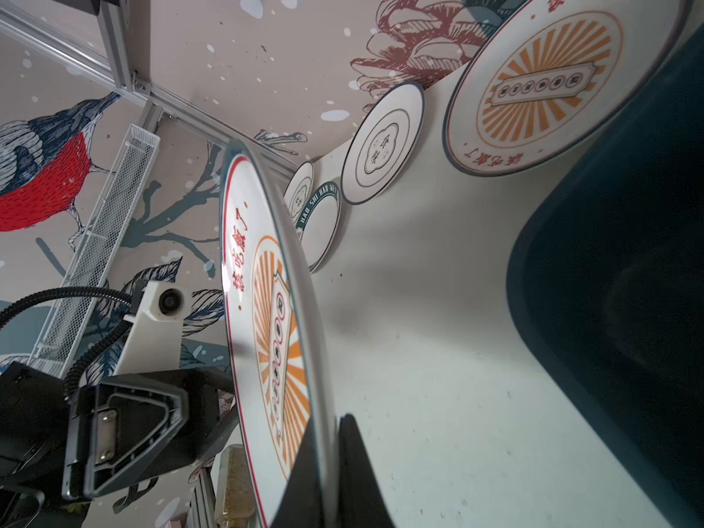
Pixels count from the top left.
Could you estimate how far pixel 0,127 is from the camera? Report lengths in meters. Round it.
0.50 meters.
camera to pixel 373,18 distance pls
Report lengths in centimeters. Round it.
37 centimeters.
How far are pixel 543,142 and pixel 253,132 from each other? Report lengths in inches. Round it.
25 inches.
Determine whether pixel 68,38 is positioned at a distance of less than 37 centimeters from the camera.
No.
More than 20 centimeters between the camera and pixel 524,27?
Yes.
